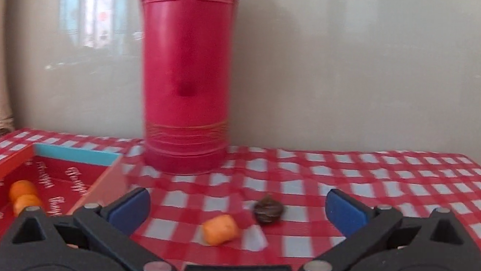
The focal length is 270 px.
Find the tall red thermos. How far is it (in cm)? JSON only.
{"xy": [187, 61], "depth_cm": 35.1}
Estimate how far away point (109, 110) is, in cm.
55.0
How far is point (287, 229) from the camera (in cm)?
29.6
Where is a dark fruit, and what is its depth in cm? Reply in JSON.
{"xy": [268, 209], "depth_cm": 30.3}
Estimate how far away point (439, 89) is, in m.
0.487
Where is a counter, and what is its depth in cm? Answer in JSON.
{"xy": [410, 171], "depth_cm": 43.3}
